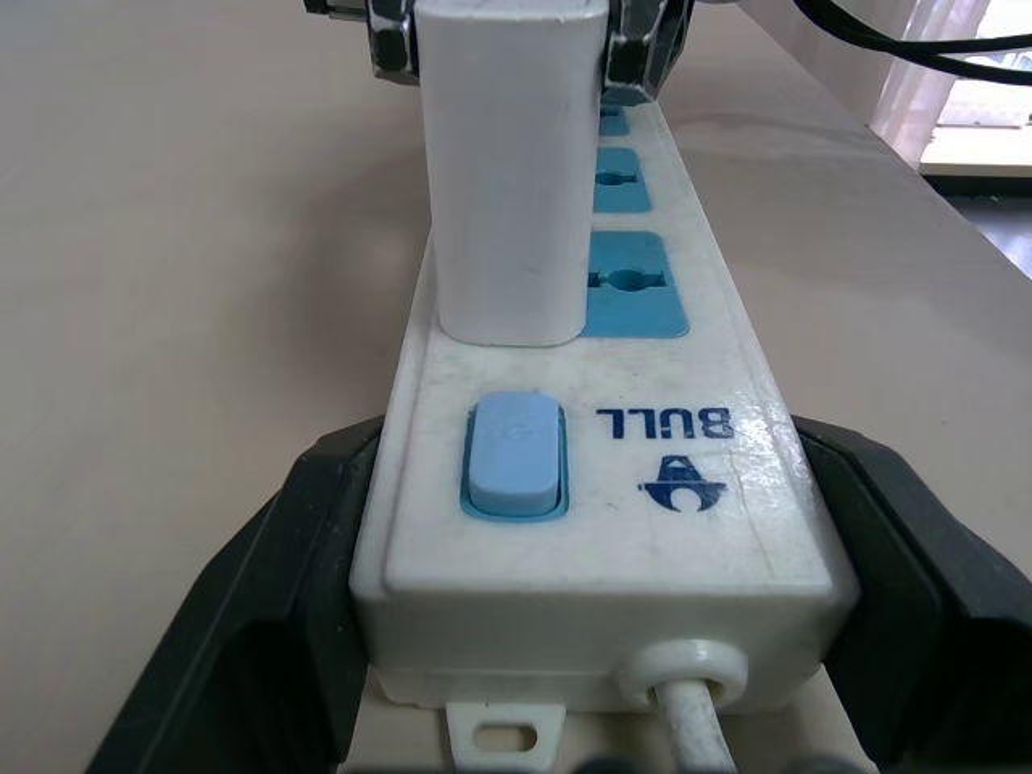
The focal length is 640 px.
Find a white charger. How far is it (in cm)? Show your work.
Position in the image: (503, 171)
Edge pixels: (428, 173), (595, 173)
Span in pixels = 595 − 428 = 167 px
Real span ≈ 2.3 cm
Distance = focal length × real span ÷ span in pixels = 640 × 2.3 ÷ 167 = 8.8 cm
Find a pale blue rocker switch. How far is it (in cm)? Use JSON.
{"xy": [513, 457], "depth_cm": 7.9}
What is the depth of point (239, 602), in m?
0.061
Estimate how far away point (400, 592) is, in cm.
6.9
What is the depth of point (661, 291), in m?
0.112
